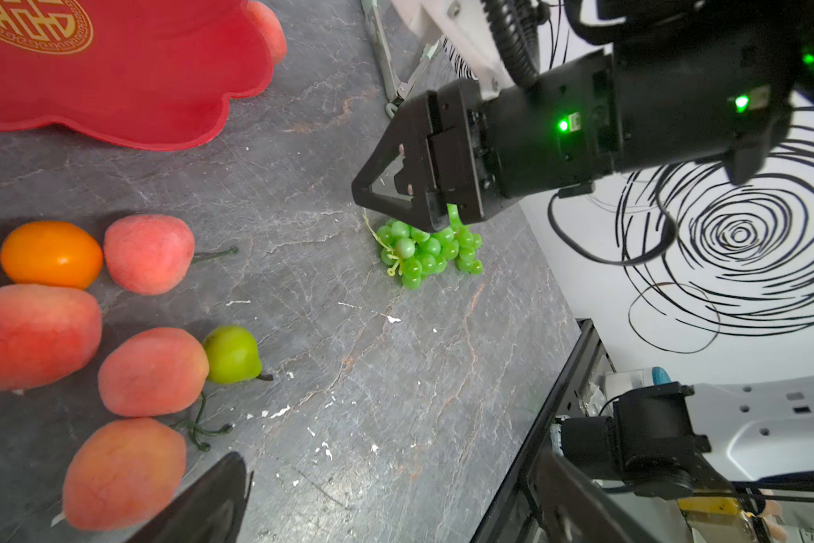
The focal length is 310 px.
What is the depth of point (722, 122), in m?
0.125
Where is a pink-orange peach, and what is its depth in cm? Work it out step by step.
Pixel: (29, 329)
Opposite edges: (27, 284), (33, 387)
Size in the image = √((33 - 27)² + (387 - 284)²) = 103 px
Actual size ≈ 3.9 cm
Depth = focal length · actual size / size in the image = 310 · 3.9 / 103 = 11.7 cm
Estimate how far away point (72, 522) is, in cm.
12.2
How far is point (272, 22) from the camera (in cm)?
26.4
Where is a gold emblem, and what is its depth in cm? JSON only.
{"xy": [45, 26], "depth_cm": 19.0}
